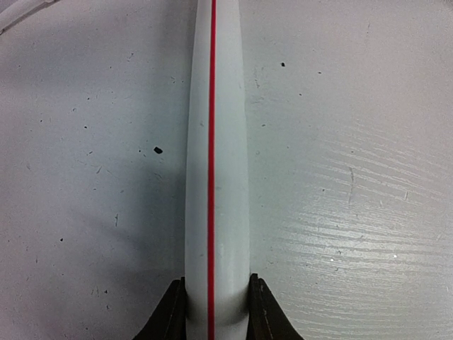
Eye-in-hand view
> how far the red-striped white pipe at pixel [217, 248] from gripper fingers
0.9 inches from the fingertips.
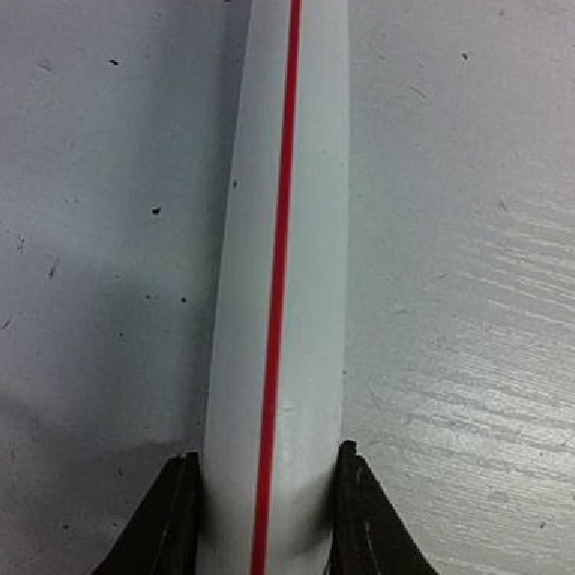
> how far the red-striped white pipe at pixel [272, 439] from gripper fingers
0.4 inches from the fingertips.
